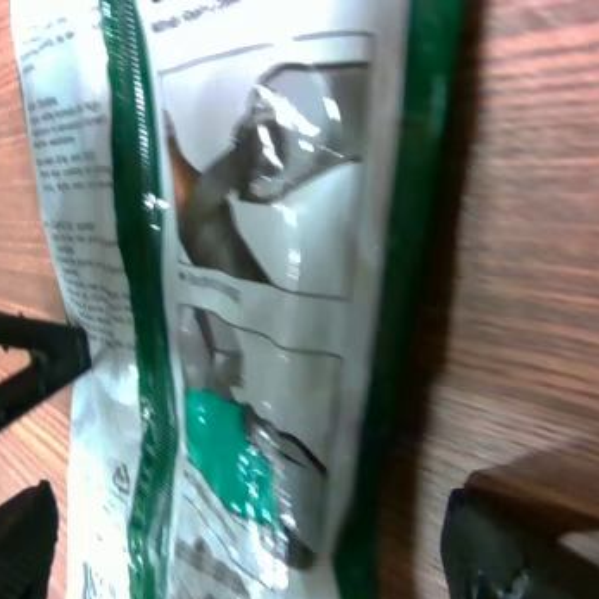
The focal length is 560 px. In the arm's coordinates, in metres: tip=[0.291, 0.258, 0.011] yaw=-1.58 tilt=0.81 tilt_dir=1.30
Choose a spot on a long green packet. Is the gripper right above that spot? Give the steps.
Long green packet: pixel (235, 118)
Going straight down, the gripper lands at: (296, 488)
Error right in the picture ~ -0.016 m
Error up in the picture ~ 0.066 m
Picture right, in the arm's axes = (cos(yaw), sin(yaw)) = (cos(-1.58), sin(-1.58)) = (-0.009, -1.000)
Picture up, in the arm's axes = (-sin(yaw), cos(yaw)) = (1.000, -0.009)
Move = error right * picture right + error up * picture up = -0.016 * (-0.009, -1.000) + 0.066 * (1.000, -0.009) = (0.066, 0.015) m
New position = tip + move = (0.291, 0.258) + (0.066, 0.015) = (0.357, 0.273) m
Length of the move = sqrt(0.066**2 + 0.015**2) = 0.068 m
Lined up (within 0.02 m)? 0.068 >= 0.02, so no
